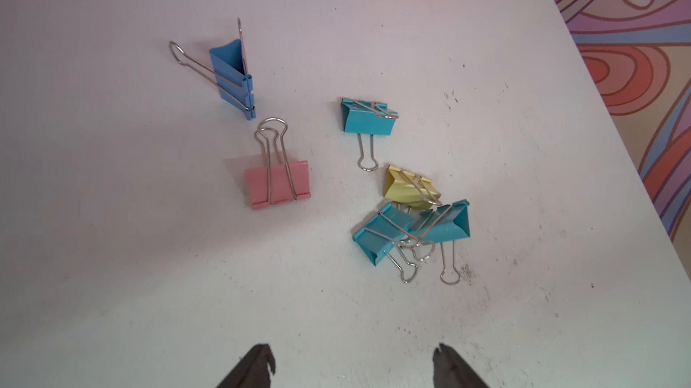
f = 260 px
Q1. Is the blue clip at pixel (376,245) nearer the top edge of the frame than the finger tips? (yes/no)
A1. Yes.

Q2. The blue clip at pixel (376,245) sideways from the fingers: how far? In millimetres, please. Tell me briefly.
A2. Maybe 23 mm right.

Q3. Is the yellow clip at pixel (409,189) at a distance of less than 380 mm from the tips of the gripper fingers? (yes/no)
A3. Yes

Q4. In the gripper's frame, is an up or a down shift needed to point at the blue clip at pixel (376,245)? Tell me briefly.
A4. Move down.

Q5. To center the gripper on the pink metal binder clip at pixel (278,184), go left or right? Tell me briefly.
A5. Easy: left.

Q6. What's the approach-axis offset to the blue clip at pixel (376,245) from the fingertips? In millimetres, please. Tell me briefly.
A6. Around 128 mm to go.

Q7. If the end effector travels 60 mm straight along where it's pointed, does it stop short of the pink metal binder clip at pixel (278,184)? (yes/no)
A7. Yes

